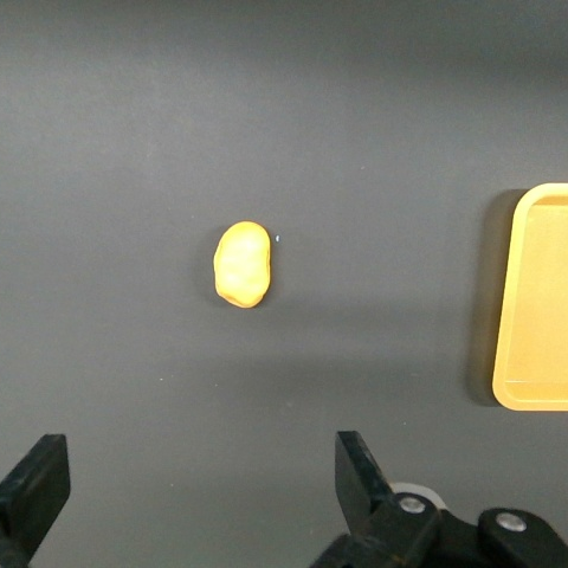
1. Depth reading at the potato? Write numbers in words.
Forty-eight centimetres.
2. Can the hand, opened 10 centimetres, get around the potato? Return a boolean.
True
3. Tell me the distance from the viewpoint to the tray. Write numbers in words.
Fifty-four centimetres.
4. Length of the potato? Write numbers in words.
Nine centimetres.
